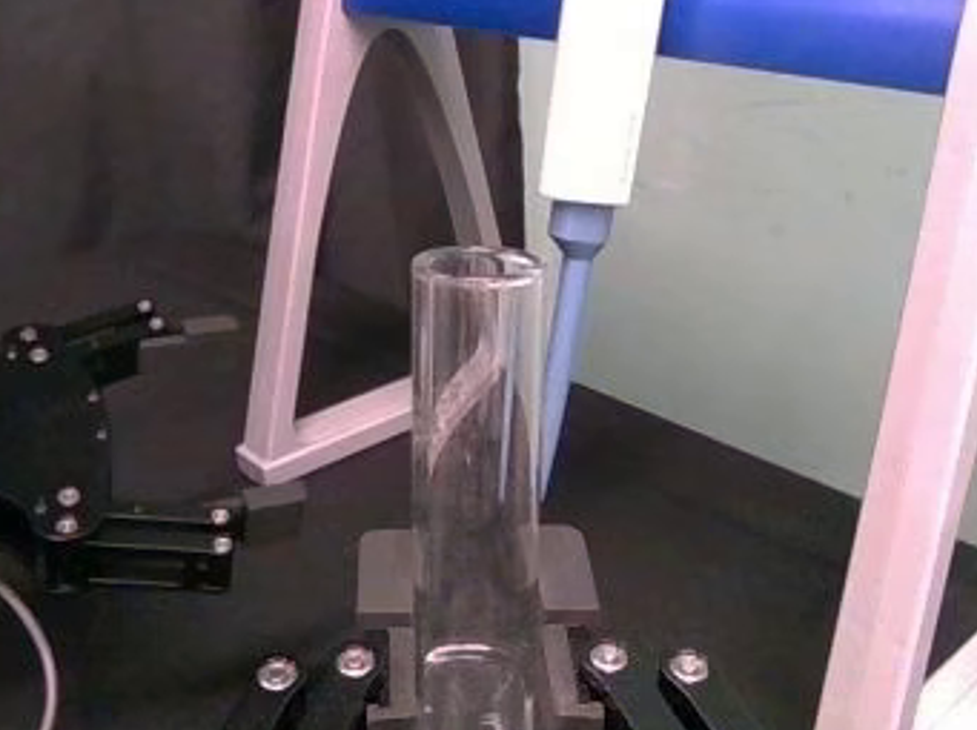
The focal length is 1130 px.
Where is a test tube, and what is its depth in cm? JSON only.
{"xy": [485, 725], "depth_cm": 14.2}
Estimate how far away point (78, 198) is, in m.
0.811
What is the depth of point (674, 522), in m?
0.467
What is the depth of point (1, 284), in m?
0.767
